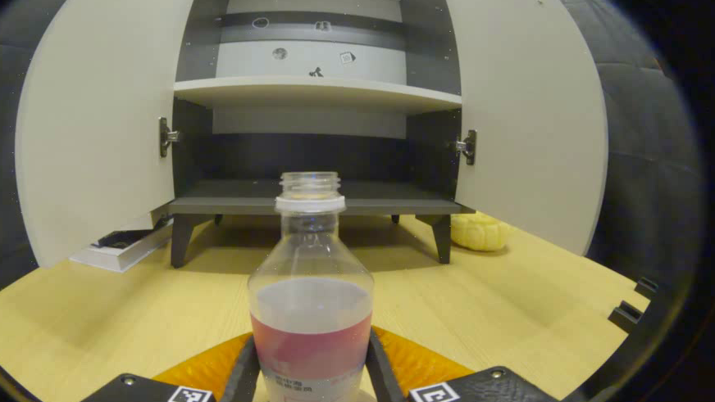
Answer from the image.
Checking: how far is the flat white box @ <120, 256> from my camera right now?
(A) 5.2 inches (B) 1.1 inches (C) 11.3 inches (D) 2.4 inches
C
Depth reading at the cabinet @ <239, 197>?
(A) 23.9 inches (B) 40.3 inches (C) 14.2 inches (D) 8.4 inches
C
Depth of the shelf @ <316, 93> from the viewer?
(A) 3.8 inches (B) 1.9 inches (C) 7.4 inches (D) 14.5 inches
D
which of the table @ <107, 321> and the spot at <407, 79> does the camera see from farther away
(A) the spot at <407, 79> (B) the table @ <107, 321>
A
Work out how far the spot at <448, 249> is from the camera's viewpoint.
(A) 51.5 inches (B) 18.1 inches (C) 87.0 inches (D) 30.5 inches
B
